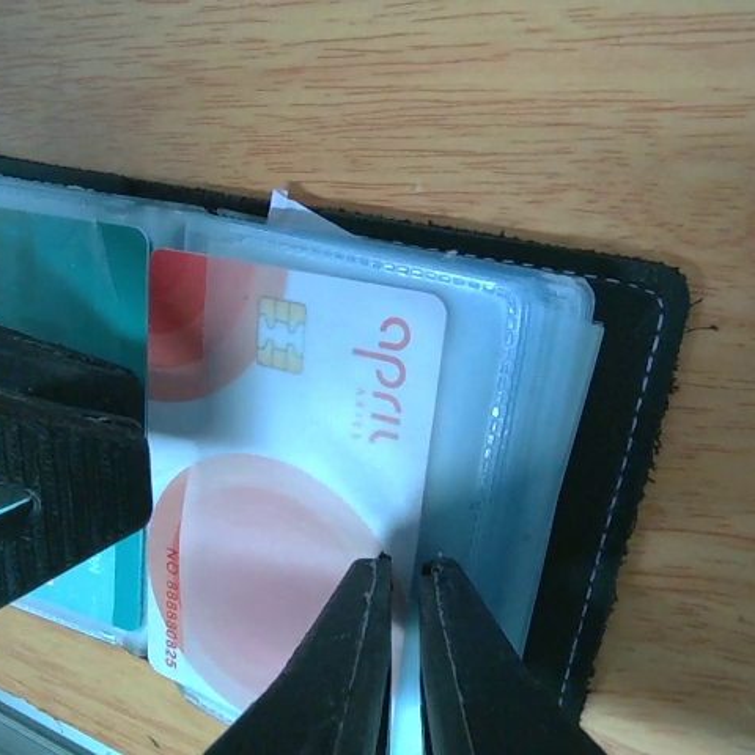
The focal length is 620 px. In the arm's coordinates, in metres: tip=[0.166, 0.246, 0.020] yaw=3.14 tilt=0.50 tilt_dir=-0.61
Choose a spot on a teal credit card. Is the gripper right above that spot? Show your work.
Teal credit card: pixel (54, 279)
Going straight down, the gripper lands at: (405, 591)
Gap right in the image ≈ -0.073 m
Gap up in the image ≈ 0.048 m
Image right, in the arm's axes = (cos(yaw), sin(yaw)) = (cos(3.14), sin(3.14)) = (-1.000, 0.002)
Image up, in the arm's axes = (-sin(yaw), cos(yaw)) = (-0.002, -1.000)
Move = gap right × image right + gap up × image up = -0.073 × (-1.000, 0.002) + 0.048 × (-0.002, -1.000) = (0.073, -0.048) m
New position = tip + move = (0.166, 0.246) + (0.073, -0.048) = (0.239, 0.198) m
Length of the move = √(0.073² + (-0.048)²) = 0.087 m
Lined up (within 0.02 m)? 0.087 ≥ 0.02, so no
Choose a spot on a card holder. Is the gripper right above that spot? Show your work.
Card holder: pixel (642, 298)
Going straight down, the gripper lands at: (405, 591)
Gap right in the image ≈ 0.031 m
Gap up in the image ≈ 0.045 m
Image right, in the arm's axes = (cos(yaw), sin(yaw)) = (cos(3.14), sin(3.14)) = (-1.000, 0.002)
Image up, in the arm's axes = (-sin(yaw), cos(yaw)) = (-0.002, -1.000)
Move = gap right × image right + gap up × image up = 0.031 × (-1.000, 0.002) + 0.045 × (-0.002, -1.000) = (-0.031, -0.045) m
New position = tip + move = (0.166, 0.246) + (-0.031, -0.045) = (0.135, 0.201) m
Length of the move = √((-0.031)² + (-0.045)²) = 0.055 m
Lined up (within 0.02 m)? 0.055 ≥ 0.02, so no
